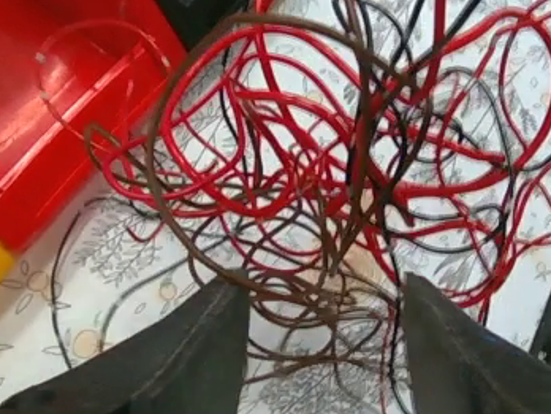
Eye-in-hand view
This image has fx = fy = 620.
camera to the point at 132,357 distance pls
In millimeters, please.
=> 90 millimeters
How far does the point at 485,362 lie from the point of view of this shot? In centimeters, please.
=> 8.2 centimeters
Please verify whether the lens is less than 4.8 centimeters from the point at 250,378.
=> no
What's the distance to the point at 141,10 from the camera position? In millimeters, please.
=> 282 millimeters
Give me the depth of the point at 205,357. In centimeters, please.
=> 9.8 centimeters
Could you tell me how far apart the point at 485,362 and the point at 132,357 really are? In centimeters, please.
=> 5.0 centimeters
